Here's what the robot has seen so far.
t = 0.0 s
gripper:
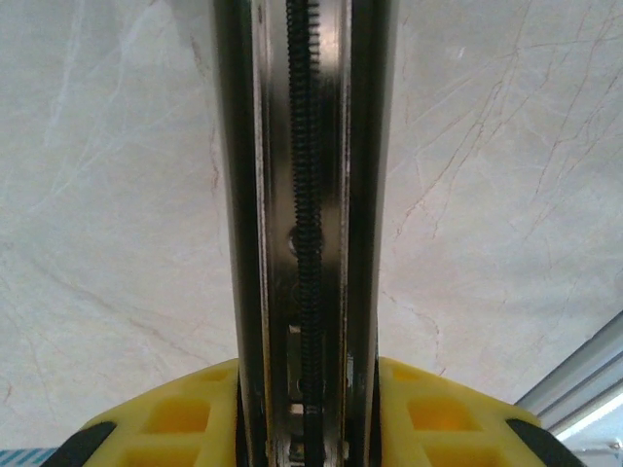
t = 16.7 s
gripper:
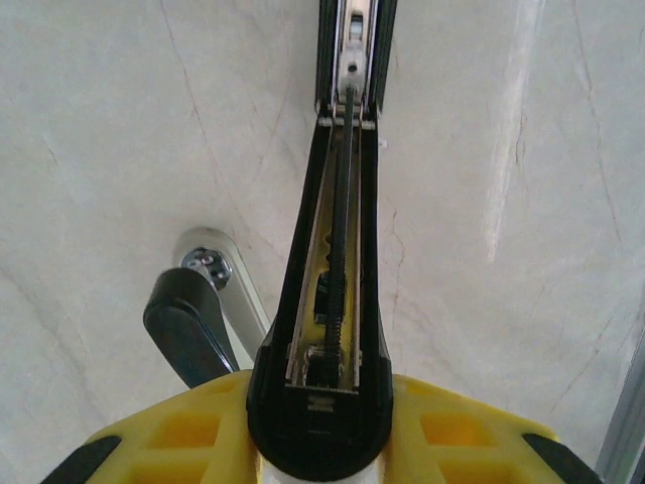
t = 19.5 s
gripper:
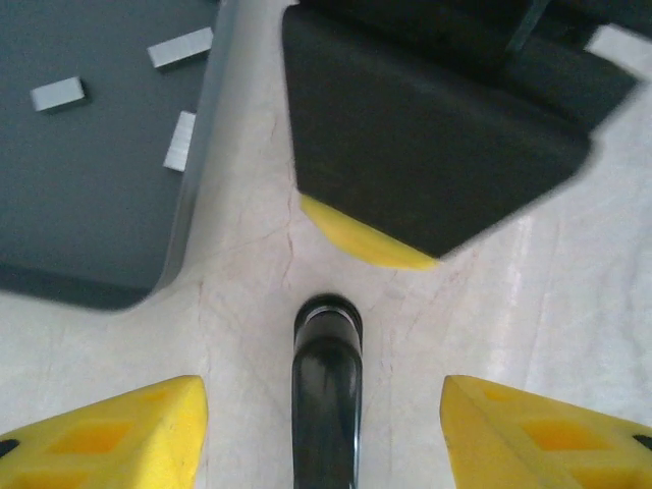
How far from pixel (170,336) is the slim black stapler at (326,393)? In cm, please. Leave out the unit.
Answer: 10.6
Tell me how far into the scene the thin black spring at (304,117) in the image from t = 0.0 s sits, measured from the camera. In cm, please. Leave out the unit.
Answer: 4.8
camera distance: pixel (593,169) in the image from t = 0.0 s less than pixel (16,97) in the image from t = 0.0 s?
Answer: no
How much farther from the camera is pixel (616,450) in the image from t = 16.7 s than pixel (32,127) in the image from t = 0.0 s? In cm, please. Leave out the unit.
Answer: 16.1
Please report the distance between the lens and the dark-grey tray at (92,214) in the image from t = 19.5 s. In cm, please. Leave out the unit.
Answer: 21.9
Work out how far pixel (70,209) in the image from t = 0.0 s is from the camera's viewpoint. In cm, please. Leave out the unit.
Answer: 12.8
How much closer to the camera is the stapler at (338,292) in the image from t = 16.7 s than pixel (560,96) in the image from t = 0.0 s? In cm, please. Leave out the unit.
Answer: 2.8
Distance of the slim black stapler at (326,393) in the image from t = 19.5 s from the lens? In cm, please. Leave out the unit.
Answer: 15.5
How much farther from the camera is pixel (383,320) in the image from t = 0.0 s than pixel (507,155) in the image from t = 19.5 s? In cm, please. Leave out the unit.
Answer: 12.2
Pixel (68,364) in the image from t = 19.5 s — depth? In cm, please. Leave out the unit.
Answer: 21.8
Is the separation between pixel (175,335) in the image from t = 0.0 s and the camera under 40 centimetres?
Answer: yes
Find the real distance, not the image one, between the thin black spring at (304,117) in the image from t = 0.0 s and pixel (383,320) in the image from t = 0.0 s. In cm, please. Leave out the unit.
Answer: 15.8
